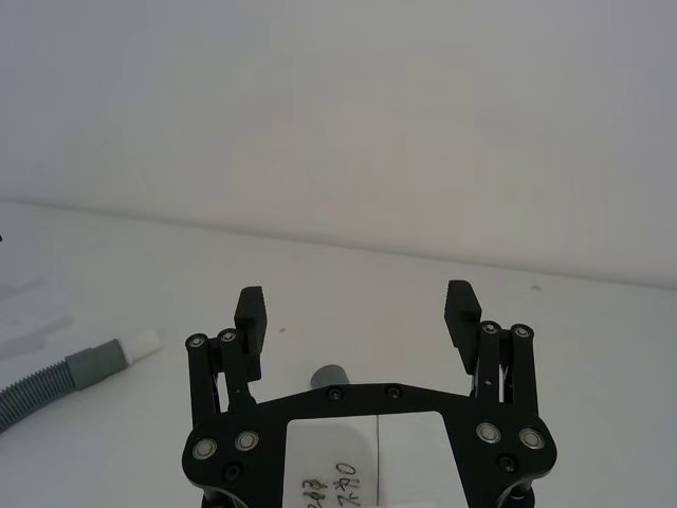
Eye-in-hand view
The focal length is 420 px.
Query: How far is pixel (x=348, y=268) from me, looking through this camera (centimetres)?
Result: 44.7 centimetres
Query: How much distance separates the camera from pixel (x=218, y=141) (centimetres)?
Result: 45.8 centimetres
Query: is the camera less than 15 centimetres away from pixel (x=419, y=369)
(yes/no)
Result: no
Query: depth from camera for pixel (x=23, y=222)
In centimetres, please.
Result: 49.1 centimetres
Query: which is deeper pixel (x=120, y=134) or pixel (x=245, y=46)
Result: pixel (x=120, y=134)
Query: Has pixel (x=454, y=182) got more than 30 centimetres of space between it and the camera? (yes/no)
Result: yes
